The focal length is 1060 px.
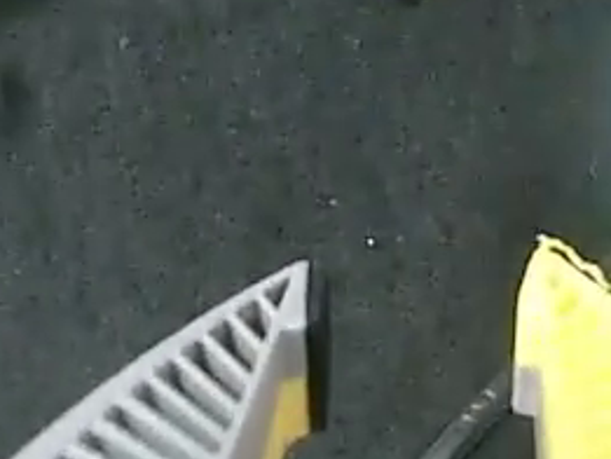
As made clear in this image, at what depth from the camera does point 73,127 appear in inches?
7.75

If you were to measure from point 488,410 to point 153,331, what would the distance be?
5.8cm

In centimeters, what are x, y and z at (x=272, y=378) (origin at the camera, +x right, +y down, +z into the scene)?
(-0.3, 1.5, 11.3)

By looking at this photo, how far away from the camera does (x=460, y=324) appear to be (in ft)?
0.542

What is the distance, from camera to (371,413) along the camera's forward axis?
0.169 m

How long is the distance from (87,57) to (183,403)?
0.109 metres

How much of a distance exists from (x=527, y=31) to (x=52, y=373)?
0.327 ft

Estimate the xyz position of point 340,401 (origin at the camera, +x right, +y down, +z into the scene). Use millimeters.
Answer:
(6, 27, 171)

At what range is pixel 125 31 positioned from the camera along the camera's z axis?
0.644 feet

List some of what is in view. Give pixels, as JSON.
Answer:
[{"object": "thin cable", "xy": [438, 446]}]

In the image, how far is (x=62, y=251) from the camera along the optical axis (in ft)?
0.635

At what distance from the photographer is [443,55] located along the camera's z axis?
0.173 meters

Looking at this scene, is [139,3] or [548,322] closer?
[548,322]

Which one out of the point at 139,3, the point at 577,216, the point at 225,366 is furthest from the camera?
the point at 139,3

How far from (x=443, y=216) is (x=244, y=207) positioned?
0.114 feet

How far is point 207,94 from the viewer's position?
0.188 meters

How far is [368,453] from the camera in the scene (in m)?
0.168

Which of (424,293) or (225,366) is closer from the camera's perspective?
(225,366)
